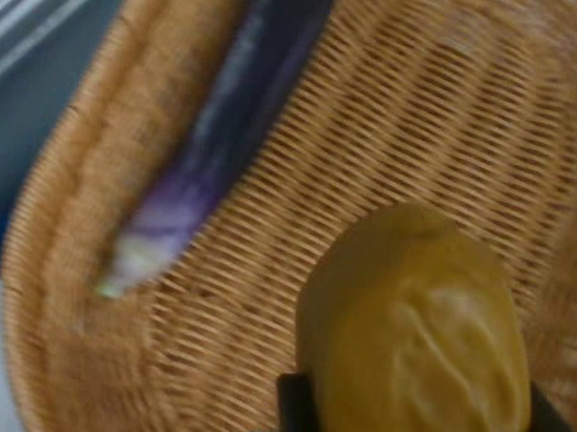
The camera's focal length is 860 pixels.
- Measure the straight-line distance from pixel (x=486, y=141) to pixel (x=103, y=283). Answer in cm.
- 19.9cm.
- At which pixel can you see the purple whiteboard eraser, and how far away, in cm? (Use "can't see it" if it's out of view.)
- can't see it
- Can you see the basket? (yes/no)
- Yes.
